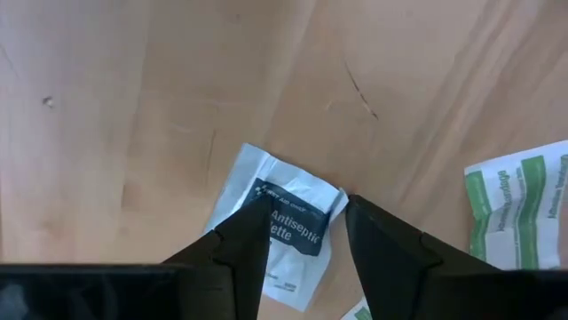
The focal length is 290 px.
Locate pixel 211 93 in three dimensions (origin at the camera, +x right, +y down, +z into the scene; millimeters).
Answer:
(-24, -22, 94)

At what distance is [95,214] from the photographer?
0.113m

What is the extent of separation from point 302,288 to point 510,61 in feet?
0.375

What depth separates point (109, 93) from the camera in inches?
3.69

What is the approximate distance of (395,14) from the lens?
8.4 centimetres

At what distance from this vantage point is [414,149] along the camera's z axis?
10.1 centimetres

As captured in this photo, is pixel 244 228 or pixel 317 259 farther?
pixel 317 259

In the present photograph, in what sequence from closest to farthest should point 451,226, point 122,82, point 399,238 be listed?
1. point 399,238
2. point 122,82
3. point 451,226

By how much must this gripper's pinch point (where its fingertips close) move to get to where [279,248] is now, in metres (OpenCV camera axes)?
(-0.013, 0.015, 0.006)

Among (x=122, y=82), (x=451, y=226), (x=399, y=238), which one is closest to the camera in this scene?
(x=399, y=238)

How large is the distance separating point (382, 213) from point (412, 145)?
0.029m

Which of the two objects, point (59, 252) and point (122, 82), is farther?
point (59, 252)

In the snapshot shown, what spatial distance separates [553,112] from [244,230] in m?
0.108

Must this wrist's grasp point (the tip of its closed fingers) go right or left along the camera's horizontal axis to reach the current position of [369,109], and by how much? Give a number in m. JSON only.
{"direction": "right", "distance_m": 0.018}

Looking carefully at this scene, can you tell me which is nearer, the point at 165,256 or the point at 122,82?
the point at 122,82

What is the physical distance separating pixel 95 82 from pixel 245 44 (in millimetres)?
51

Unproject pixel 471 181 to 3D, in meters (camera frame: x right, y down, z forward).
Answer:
(0.069, 0.007, 0.106)

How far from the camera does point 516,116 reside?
3.77 inches

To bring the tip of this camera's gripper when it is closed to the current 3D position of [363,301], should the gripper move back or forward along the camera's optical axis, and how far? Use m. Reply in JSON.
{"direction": "forward", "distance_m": 0.021}

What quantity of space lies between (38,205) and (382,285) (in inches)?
5.07

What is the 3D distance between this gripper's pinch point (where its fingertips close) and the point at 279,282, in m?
0.039

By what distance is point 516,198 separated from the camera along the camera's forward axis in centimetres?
10.8

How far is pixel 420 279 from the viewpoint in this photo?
6.1 centimetres

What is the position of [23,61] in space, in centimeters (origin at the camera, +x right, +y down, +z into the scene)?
(-8.3, -3.2, 9.0)

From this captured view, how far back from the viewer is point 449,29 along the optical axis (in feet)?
0.280

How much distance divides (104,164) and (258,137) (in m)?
0.058

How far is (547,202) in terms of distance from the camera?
0.109 m
